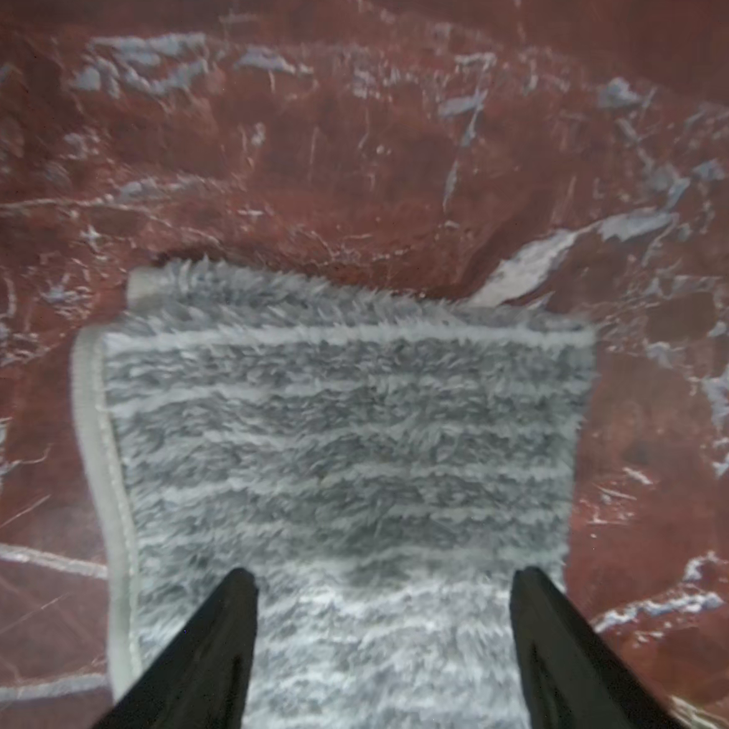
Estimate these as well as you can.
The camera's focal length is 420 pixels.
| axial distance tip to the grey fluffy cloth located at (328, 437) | 3.4 centimeters. |
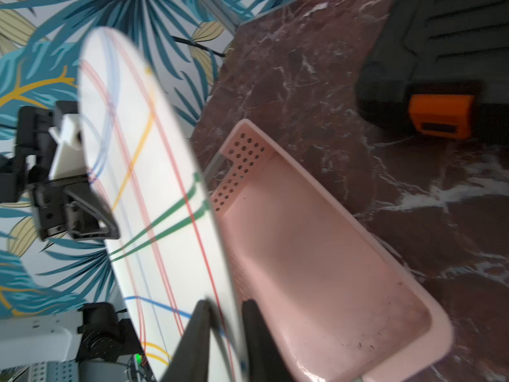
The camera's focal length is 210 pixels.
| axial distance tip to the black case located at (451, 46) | 12.7 centimeters. |
